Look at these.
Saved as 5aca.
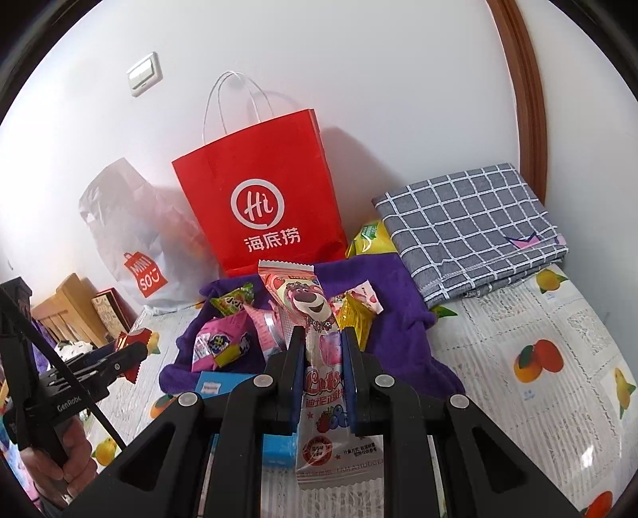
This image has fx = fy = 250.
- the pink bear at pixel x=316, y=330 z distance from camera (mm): 110
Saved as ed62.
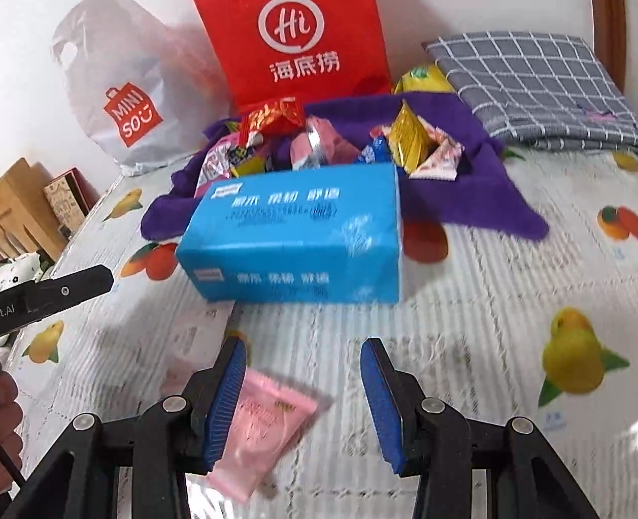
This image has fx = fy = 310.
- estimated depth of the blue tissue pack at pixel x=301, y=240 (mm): 183
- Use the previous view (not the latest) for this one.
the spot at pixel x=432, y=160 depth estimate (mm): 428
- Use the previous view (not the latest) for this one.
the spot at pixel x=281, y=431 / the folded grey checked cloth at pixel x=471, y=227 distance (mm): 415
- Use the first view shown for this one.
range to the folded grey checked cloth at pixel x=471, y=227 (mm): 360
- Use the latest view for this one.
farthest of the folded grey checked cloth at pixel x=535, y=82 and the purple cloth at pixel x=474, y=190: folded grey checked cloth
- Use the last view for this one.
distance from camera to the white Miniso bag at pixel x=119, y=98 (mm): 355
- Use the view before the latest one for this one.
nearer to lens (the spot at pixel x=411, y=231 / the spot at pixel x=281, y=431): spot at pixel x=281, y=431
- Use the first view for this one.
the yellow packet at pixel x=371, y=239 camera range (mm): 402
